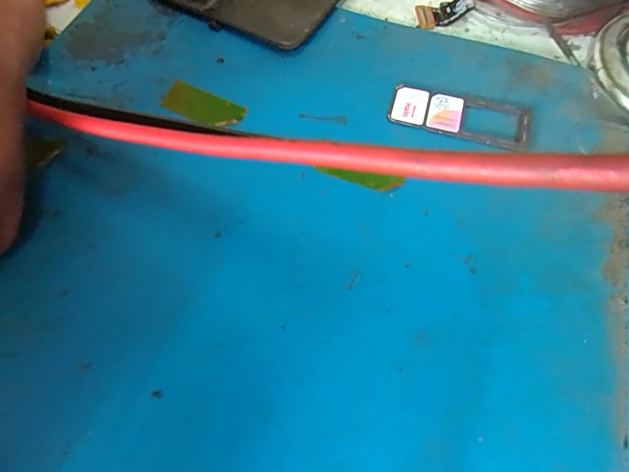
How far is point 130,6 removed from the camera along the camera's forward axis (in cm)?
12.1

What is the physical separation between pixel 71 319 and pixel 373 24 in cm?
11.7

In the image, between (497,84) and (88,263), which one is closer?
(88,263)

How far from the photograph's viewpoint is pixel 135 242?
0.294 feet

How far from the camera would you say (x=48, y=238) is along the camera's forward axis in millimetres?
88

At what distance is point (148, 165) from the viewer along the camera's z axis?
3.75 inches

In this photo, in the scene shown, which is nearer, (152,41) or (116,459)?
(116,459)

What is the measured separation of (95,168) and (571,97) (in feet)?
0.428

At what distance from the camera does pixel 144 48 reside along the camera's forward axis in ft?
0.372

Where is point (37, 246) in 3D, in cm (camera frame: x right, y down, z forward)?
(-6.4, 0.2, 8.7)

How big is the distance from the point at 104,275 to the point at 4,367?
0.98 inches

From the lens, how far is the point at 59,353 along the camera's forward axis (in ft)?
0.252

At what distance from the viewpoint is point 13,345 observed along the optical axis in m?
0.077

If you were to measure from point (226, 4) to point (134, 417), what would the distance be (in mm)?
117

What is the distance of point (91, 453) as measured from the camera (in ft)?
0.229

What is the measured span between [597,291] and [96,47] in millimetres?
148

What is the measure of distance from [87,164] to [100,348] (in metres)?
0.047

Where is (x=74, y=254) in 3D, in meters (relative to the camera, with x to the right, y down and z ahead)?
(-0.055, 0.004, 0.087)

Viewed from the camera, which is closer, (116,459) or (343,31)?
(116,459)

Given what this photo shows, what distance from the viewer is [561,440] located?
0.072m

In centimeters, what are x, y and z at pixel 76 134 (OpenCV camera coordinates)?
(-6.2, -2.6, 9.8)
